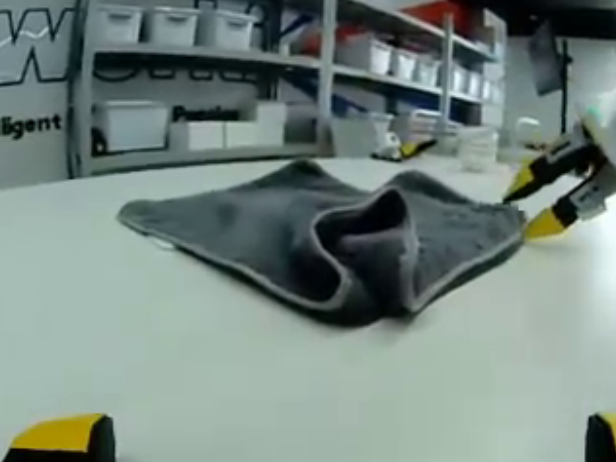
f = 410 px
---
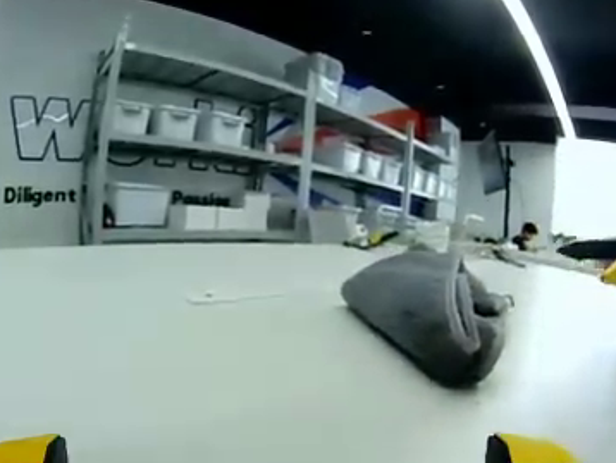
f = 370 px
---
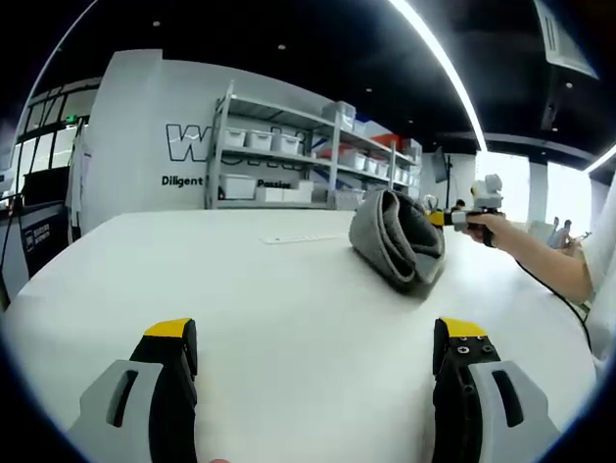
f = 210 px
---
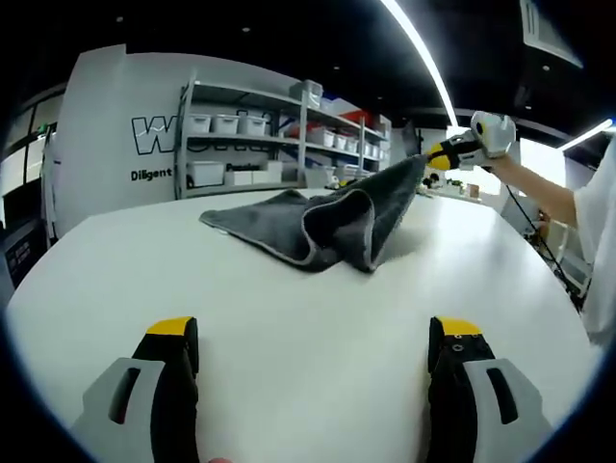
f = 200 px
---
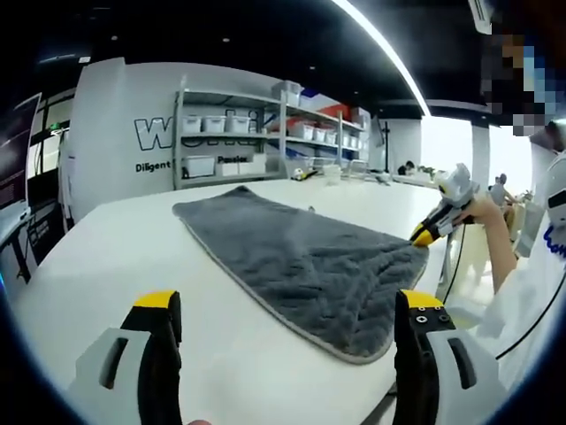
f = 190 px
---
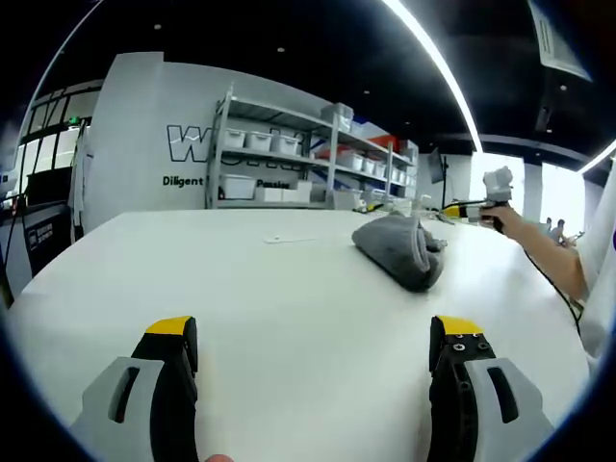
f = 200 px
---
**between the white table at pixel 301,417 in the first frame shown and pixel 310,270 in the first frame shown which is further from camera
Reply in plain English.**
Pixel 310,270 in the first frame shown is the more distant one.

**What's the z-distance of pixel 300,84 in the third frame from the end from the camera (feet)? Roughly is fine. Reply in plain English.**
It's roughly 8 ft from the lens.

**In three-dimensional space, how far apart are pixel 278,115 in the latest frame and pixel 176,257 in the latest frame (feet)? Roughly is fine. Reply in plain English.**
Around 8 ft, point to point.

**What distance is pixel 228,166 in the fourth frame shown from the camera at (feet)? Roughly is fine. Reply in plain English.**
Depth: 8 ft.

